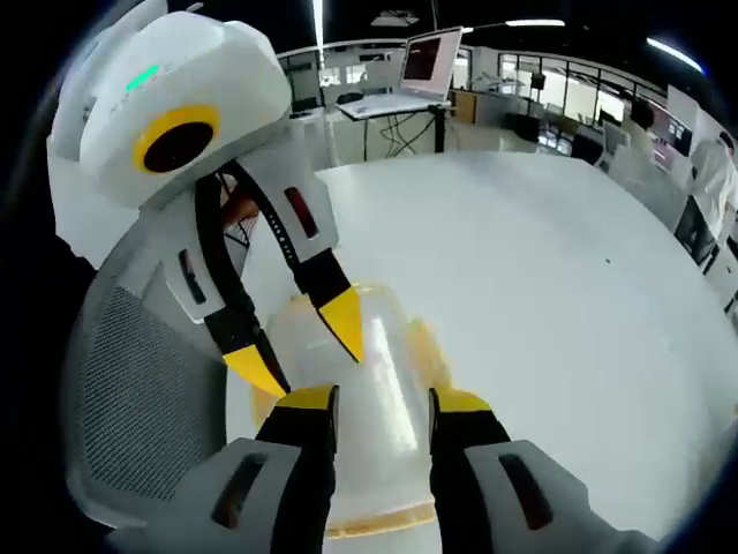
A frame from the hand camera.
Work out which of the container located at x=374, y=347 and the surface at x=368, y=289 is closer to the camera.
The container located at x=374, y=347.
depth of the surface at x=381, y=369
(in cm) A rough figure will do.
23 centimetres.
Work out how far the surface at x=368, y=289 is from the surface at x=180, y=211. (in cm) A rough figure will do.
23 centimetres.
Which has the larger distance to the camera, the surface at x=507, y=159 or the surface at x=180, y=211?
The surface at x=507, y=159.
